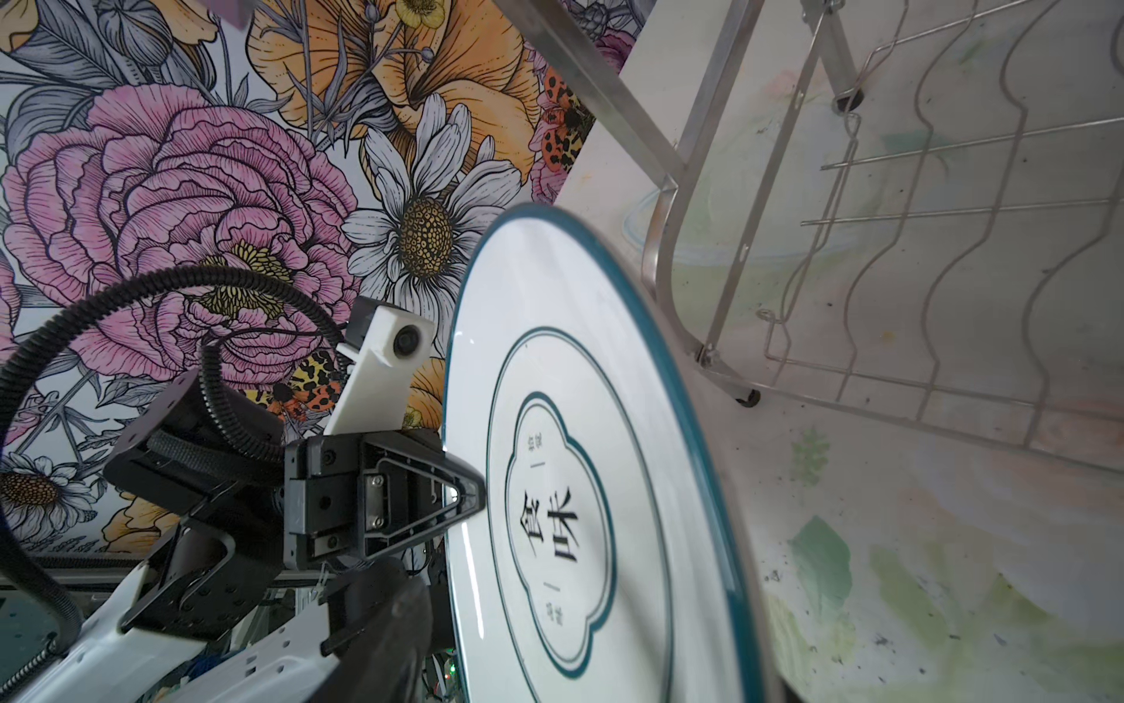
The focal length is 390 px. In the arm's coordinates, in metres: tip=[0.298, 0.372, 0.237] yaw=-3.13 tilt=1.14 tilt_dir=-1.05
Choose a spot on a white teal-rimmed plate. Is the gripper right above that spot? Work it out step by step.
White teal-rimmed plate: at (603, 579)
Spot straight below the gripper: (622, 590)
Error right in the picture ~ -0.010 m
Error up in the picture ~ 0.002 m
Picture right, in the arm's axes = (cos(yaw), sin(yaw)) = (cos(-3.13), sin(-3.13)) = (-1.000, -0.012)
Picture up, in the arm's axes = (-sin(yaw), cos(yaw)) = (0.012, -1.000)
Move = error right * picture right + error up * picture up = -0.010 * (-1.000, -0.012) + 0.002 * (0.012, -1.000) = (0.010, -0.002) m
Goal = tip + move = (0.298, 0.372) + (0.010, -0.002) = (0.308, 0.370) m
Distance to move = sqrt(0.010**2 + (-0.002)**2) = 0.010 m
Lined up (within 0.02 m)? 0.010 < 0.02, so yes
